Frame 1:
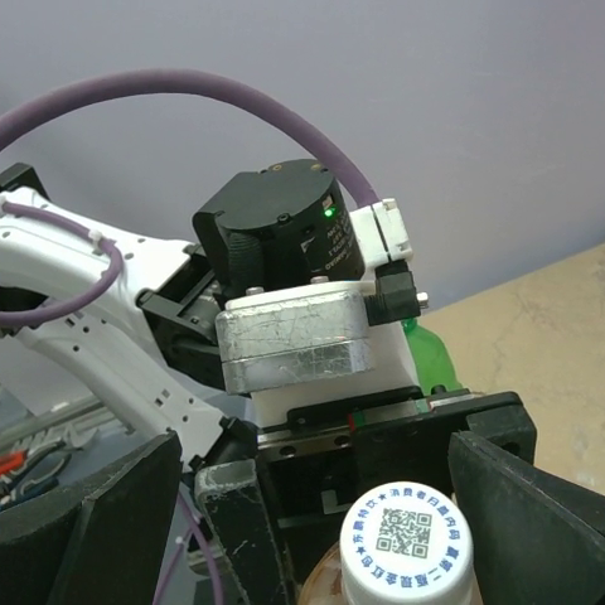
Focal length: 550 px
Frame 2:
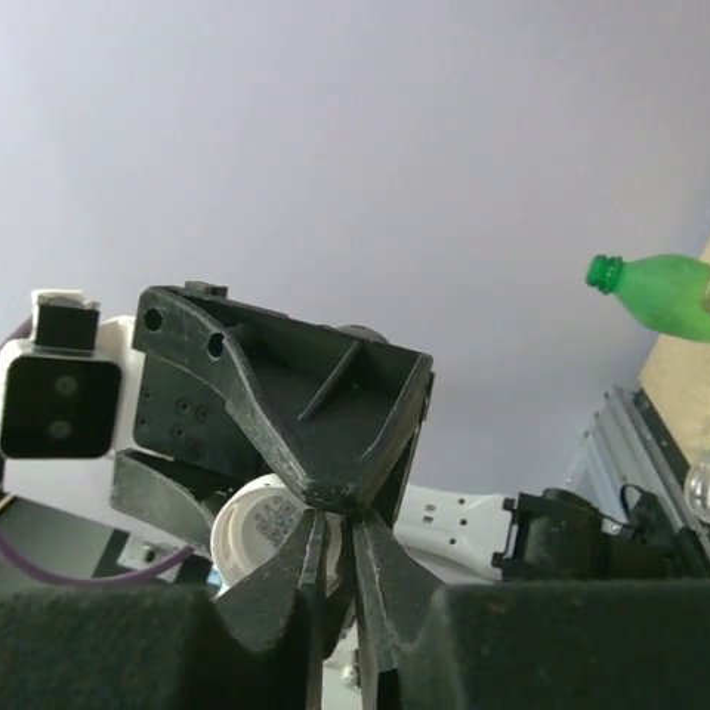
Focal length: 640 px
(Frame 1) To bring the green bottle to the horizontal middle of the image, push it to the left.
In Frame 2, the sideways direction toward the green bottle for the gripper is right.
